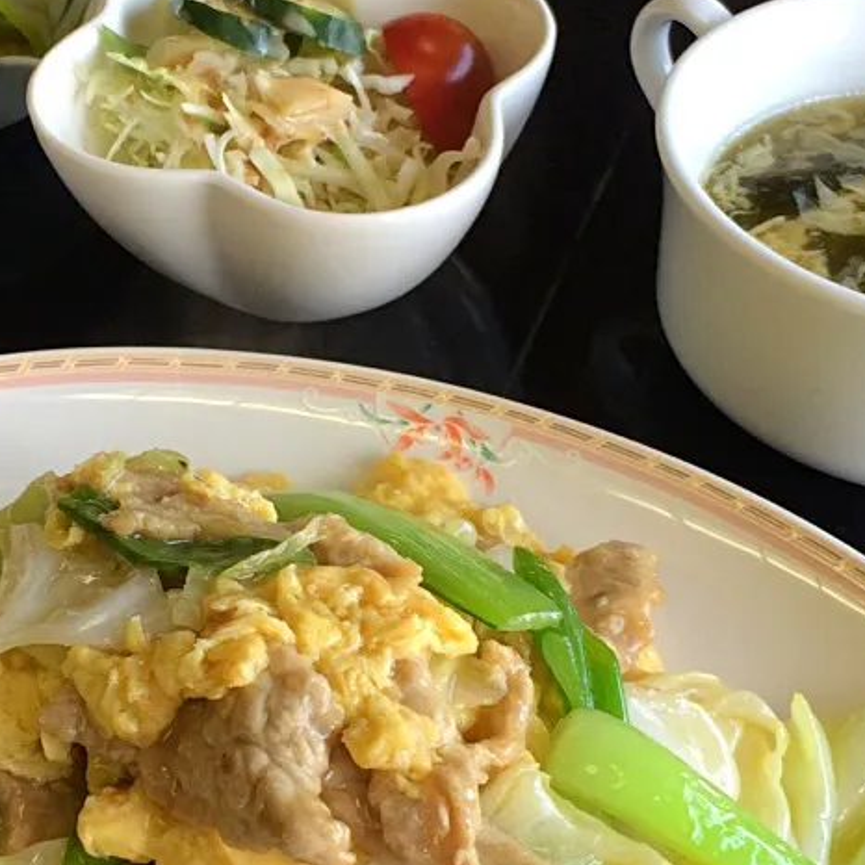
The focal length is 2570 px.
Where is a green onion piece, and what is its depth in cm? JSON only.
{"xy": [739, 849], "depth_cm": 40.1}
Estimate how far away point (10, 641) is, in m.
0.414
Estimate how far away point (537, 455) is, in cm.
46.6
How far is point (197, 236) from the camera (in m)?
0.492
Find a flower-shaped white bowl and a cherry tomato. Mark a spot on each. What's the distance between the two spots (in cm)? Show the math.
Flower-shaped white bowl: at (245, 218), depth ≈ 48.0 cm
Cherry tomato: at (440, 73), depth ≈ 52.7 cm
Gap in the image plane ≈ 5.2 cm
Depth gap = 52.7 − 48.0 = 4.7 cm
Straight-line distance = √(gap in the image plane² + depth gap²) = √(5.2² + 4.7²) = 7.0 cm
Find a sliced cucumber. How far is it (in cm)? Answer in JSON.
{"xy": [299, 13], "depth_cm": 52.9}
